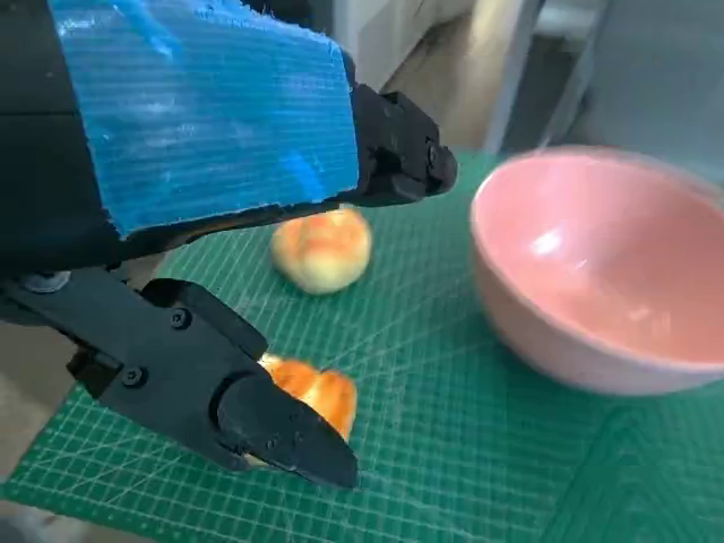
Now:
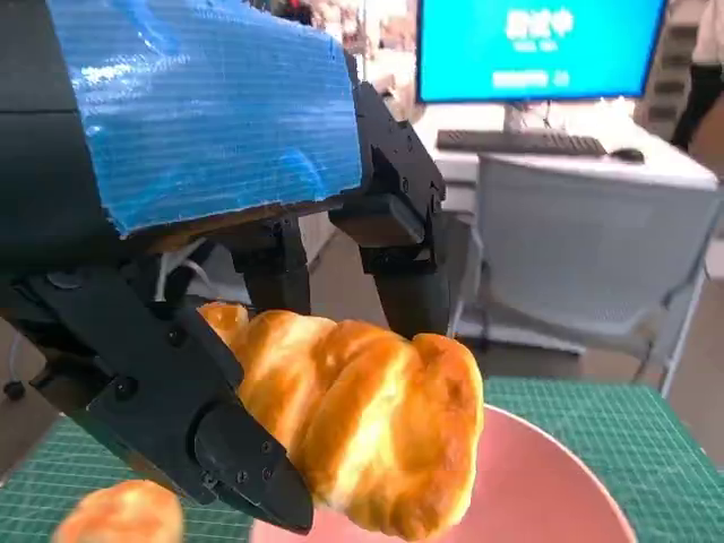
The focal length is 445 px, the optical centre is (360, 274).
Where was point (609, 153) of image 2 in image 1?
out of view
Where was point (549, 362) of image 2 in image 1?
hidden
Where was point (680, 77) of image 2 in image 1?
out of view
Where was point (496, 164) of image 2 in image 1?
out of view
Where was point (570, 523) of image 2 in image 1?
[715, 267]
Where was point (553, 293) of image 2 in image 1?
[654, 134]
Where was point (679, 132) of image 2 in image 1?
out of view
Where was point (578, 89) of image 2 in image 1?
out of view
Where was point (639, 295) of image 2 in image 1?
out of view
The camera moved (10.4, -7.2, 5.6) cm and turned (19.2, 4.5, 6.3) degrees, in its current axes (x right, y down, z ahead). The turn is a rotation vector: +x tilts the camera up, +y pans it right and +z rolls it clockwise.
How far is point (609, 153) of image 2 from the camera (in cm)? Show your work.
In image 1: out of view, so can't triangulate
Estimated depth ~ 107.4 cm
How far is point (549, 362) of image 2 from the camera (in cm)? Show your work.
In image 1: hidden, so can't triangulate
Estimated depth ~ 154.1 cm
